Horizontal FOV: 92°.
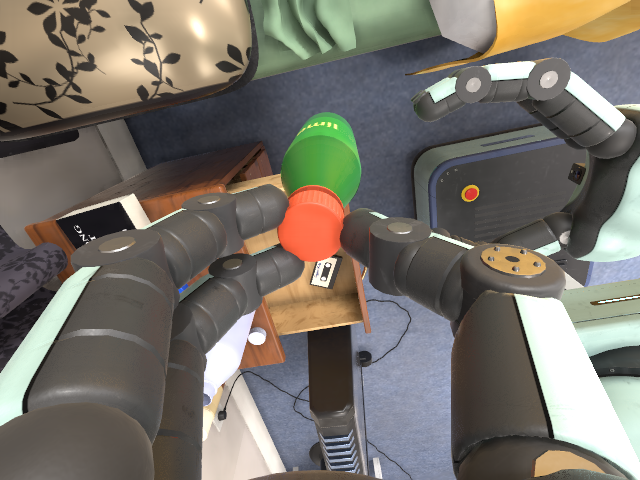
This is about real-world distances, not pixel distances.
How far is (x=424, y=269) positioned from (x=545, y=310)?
3.7cm

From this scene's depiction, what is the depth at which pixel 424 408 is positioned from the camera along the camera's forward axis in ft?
5.445

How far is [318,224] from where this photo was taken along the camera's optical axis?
142mm

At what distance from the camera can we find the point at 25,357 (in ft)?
0.173

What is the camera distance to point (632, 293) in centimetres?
41.5

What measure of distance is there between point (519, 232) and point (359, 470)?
2.614 feet

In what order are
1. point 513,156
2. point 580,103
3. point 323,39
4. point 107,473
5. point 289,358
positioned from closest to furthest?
1. point 107,473
2. point 580,103
3. point 323,39
4. point 513,156
5. point 289,358

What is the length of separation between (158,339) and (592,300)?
21.19 inches

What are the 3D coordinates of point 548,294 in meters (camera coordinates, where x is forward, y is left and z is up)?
(0.081, -0.060, -0.014)

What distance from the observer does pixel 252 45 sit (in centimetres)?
46.8

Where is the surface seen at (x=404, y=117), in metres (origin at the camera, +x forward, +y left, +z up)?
(1.006, -0.274, 0.397)

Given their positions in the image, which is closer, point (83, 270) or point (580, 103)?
point (83, 270)

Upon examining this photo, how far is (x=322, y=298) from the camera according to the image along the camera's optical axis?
85.1 centimetres

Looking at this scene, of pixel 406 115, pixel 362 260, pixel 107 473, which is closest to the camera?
pixel 107 473

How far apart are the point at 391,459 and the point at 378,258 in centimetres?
223.2

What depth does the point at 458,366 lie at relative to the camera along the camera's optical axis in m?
0.072

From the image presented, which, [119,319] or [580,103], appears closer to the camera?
[119,319]

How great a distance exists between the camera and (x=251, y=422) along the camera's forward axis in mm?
1562

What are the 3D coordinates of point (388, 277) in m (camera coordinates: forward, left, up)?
(0.121, -0.027, -0.015)

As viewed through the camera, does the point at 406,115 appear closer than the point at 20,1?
No

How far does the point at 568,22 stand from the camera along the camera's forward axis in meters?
0.431

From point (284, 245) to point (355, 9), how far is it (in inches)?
19.03

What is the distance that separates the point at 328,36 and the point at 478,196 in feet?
1.955
